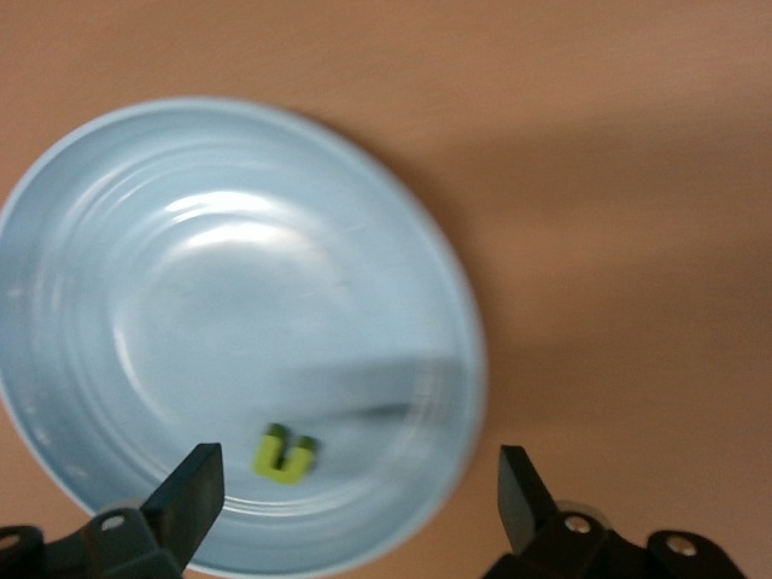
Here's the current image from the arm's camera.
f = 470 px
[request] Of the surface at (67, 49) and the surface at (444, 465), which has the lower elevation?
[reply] the surface at (67, 49)
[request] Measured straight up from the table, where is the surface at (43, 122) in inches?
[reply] about 0.0 inches
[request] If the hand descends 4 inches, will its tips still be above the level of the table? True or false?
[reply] false
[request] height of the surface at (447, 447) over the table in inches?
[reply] about 0.8 inches
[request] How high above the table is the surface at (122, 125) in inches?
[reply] about 0.9 inches
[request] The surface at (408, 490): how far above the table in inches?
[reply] about 0.7 inches
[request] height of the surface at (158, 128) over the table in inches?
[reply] about 0.7 inches
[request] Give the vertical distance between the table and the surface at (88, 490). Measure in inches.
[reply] about 0.9 inches
